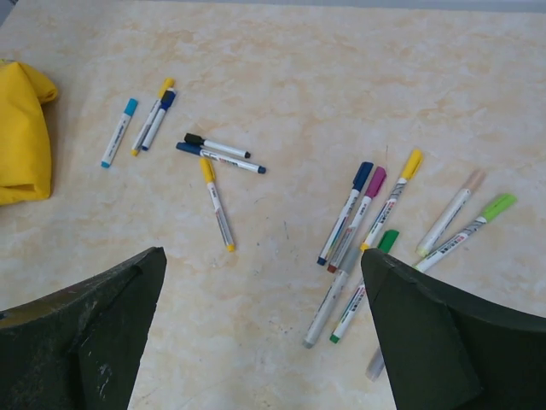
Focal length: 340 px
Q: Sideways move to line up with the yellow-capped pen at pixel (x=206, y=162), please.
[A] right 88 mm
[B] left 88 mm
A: [B]
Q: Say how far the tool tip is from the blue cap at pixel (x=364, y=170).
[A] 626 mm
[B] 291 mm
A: [B]
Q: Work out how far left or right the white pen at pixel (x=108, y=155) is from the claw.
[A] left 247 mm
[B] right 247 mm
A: [A]
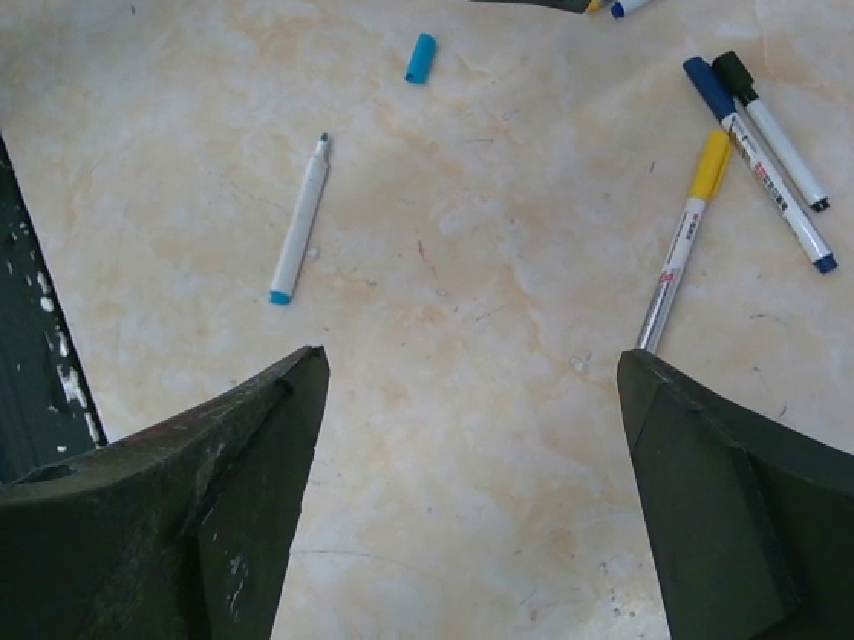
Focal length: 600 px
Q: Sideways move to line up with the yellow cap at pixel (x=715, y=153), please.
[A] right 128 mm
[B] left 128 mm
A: [A]
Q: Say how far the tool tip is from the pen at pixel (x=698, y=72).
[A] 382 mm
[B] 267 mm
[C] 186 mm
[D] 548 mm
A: [B]
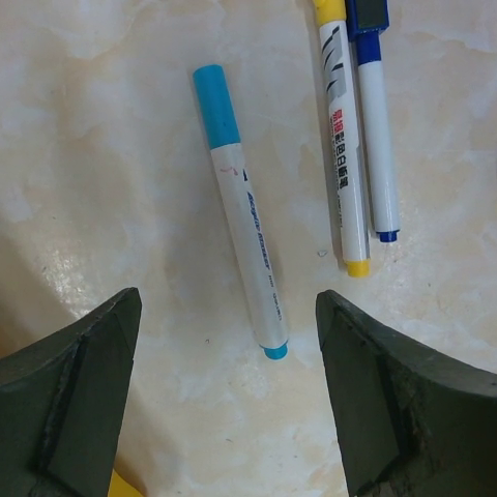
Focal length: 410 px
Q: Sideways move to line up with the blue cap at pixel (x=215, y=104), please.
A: left 6 mm
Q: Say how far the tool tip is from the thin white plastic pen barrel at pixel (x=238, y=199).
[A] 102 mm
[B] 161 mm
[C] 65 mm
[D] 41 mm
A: [D]
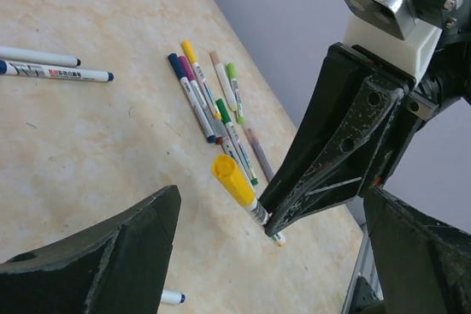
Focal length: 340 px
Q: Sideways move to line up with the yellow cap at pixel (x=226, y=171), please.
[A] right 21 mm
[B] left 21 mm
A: [B]
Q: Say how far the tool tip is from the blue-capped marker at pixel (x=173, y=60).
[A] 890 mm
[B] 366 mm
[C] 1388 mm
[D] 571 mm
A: [B]
